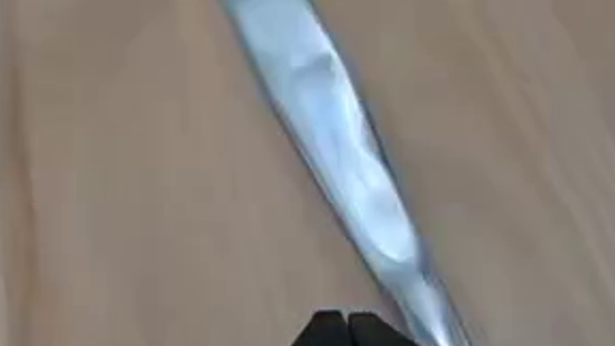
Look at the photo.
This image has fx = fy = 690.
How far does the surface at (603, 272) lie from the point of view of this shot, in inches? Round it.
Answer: roughly 6 in
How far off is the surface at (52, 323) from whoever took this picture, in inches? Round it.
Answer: roughly 6 in
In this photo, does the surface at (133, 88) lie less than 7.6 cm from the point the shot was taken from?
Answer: no
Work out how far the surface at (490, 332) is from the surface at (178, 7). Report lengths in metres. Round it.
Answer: roughly 0.12 m
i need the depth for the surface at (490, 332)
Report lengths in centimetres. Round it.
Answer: roughly 14 cm
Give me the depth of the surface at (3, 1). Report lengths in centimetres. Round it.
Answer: roughly 20 cm
